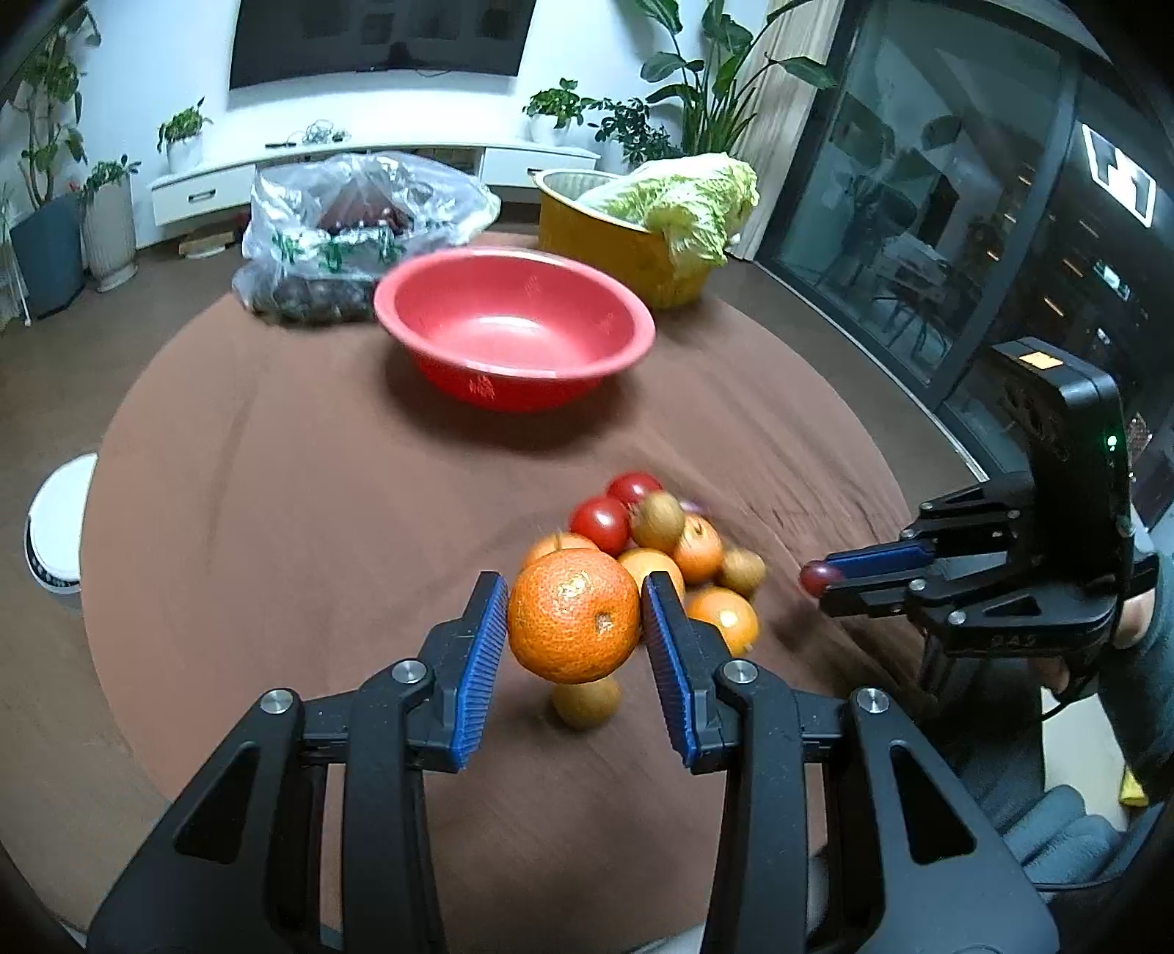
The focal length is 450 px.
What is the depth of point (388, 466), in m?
0.245
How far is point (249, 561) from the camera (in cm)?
18.2
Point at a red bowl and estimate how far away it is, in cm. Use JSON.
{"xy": [507, 329], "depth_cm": 36.7}
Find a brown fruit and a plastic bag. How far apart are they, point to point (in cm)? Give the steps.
Brown fruit: at (658, 518), depth ≈ 20.9 cm
Plastic bag: at (336, 223), depth ≈ 36.6 cm
Difference in the image plane ≈ 39.3 cm
Depth difference = 36.6 - 20.9 = 15.7 cm
Distance = √(difference in the image plane² + depth difference²) = √(39.3² + 15.7²) = 42.3 cm
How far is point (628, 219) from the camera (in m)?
0.388
